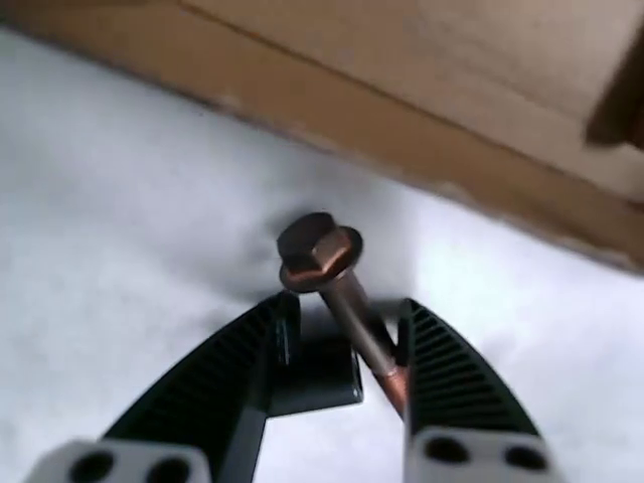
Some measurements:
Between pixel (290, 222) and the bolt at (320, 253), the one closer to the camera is the bolt at (320, 253).
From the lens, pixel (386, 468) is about 20 centimetres away.
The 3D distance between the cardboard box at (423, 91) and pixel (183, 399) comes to 9 centimetres.
